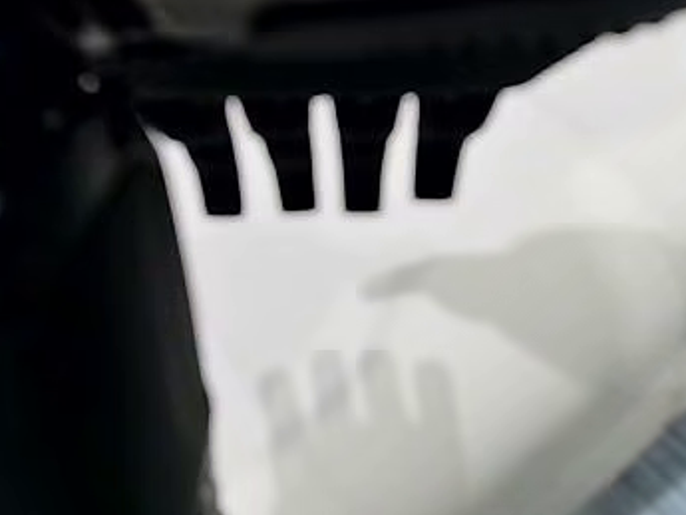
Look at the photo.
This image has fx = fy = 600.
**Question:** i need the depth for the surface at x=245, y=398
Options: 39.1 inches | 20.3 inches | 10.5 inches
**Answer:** 10.5 inches

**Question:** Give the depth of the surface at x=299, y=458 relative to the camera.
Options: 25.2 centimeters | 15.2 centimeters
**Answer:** 25.2 centimeters

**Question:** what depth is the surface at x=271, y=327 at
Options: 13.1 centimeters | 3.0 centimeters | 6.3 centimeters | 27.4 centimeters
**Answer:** 27.4 centimeters

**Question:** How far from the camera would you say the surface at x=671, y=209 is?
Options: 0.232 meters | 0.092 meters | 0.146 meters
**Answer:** 0.232 meters

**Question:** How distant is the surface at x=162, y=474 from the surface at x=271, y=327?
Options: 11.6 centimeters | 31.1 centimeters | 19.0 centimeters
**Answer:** 19.0 centimeters

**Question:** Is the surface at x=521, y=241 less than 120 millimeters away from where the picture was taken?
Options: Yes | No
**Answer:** No

